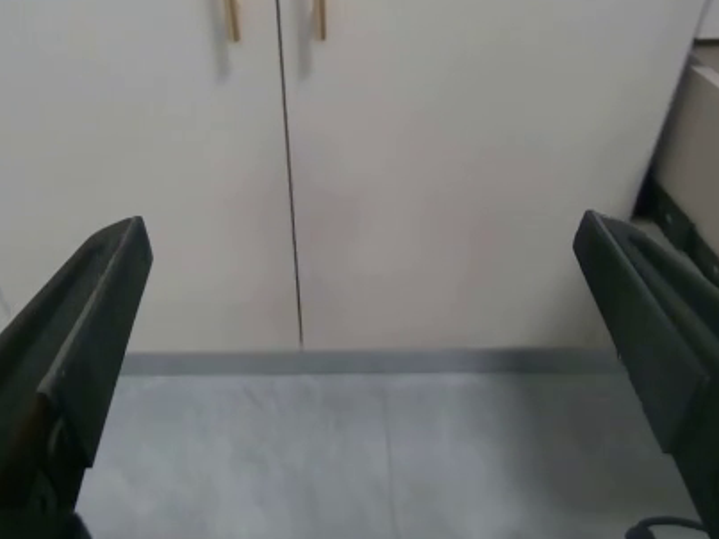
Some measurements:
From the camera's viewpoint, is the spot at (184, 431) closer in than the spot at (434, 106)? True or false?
False

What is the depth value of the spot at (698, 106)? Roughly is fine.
Approx. 610 mm

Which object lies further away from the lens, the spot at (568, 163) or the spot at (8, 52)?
The spot at (568, 163)

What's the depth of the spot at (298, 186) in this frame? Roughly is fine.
Approx. 663 mm

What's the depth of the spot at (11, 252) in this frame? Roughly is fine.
Approx. 702 mm

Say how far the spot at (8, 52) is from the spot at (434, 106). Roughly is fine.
Approx. 434 mm

